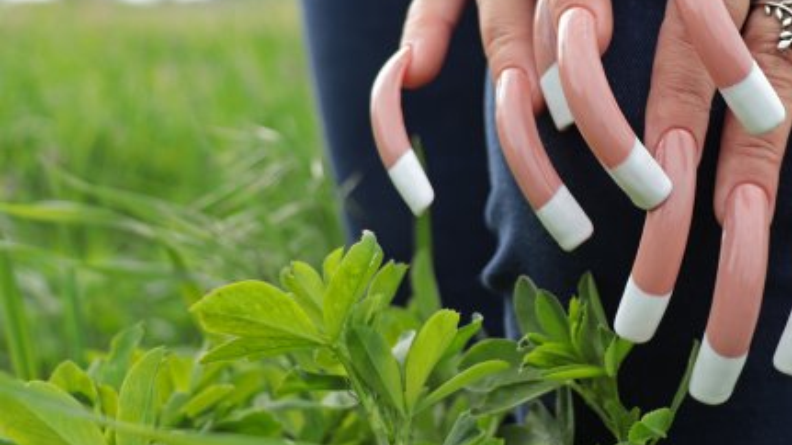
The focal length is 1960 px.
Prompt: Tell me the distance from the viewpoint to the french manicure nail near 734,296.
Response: The depth is 54.3 centimeters.

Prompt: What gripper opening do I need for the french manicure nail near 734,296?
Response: 1.3 centimeters

